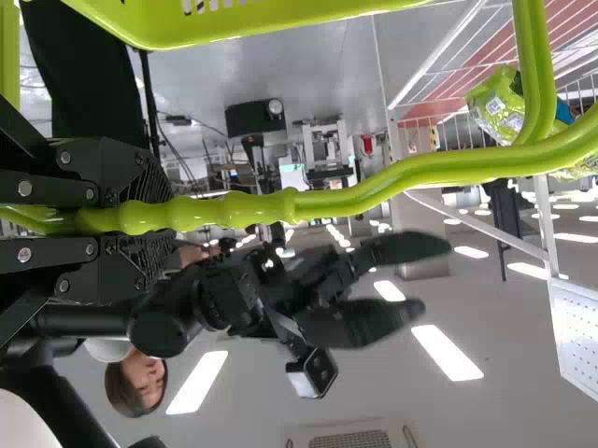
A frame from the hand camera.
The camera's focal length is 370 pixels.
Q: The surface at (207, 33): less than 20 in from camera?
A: yep
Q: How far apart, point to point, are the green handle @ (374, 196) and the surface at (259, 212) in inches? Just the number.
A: 1.9
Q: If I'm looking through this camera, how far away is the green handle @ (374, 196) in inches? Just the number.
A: 6.0
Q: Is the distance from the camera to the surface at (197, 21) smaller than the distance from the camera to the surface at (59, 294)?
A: nope
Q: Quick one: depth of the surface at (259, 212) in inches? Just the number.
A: 6.1
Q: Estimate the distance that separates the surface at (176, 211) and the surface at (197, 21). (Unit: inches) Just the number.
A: 8.0
